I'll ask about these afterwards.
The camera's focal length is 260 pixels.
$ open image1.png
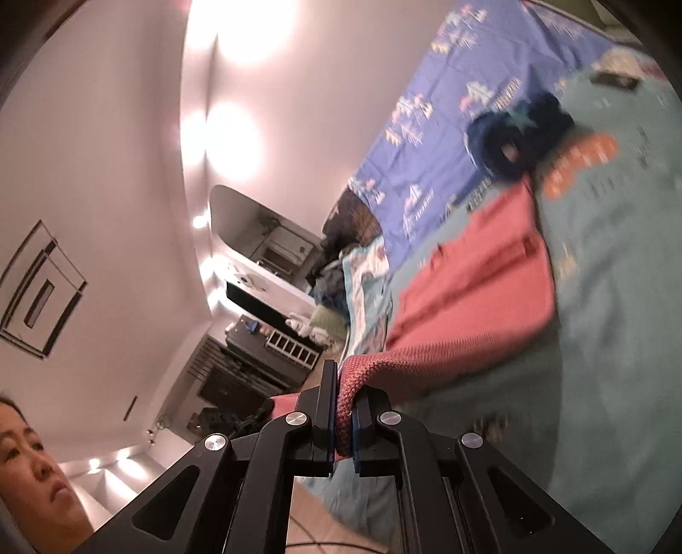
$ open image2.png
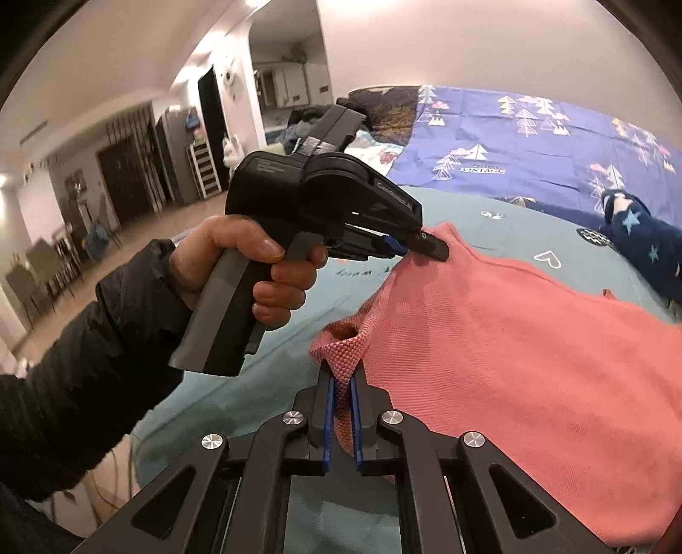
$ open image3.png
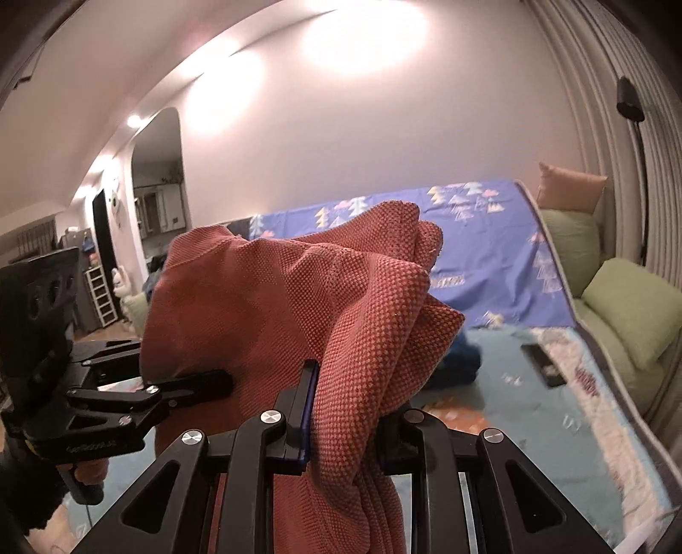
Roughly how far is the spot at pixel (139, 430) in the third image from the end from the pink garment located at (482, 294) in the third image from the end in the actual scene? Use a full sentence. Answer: The distance separating the spot at pixel (139, 430) in the third image from the end and the pink garment located at (482, 294) in the third image from the end is roughly 598 cm.
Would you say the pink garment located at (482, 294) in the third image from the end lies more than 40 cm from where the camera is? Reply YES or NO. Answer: NO
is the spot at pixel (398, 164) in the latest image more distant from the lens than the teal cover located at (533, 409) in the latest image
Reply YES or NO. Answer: YES
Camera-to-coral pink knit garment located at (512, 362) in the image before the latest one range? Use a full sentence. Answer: Measured from the camera, the coral pink knit garment located at (512, 362) in the image before the latest one is 14 cm away.
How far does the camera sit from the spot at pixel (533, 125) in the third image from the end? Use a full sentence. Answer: The scene depth at the spot at pixel (533, 125) in the third image from the end is 27 cm.
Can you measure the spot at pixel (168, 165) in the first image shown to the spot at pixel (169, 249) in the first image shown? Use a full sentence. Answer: The straight-line distance between the spot at pixel (168, 165) in the first image shown and the spot at pixel (169, 249) in the first image shown is 138 cm.
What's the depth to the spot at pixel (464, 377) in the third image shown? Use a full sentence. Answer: By my estimate, the spot at pixel (464, 377) in the third image shown is 42 cm from the camera.
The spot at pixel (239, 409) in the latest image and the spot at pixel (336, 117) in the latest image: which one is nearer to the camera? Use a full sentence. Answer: Comparing the spot at pixel (239, 409) in the latest image and the spot at pixel (336, 117) in the latest image, the smaller distance from the camera belongs to the spot at pixel (239, 409) in the latest image.
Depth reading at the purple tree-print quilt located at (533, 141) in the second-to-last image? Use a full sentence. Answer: The purple tree-print quilt located at (533, 141) in the second-to-last image is at a depth of 69 cm.
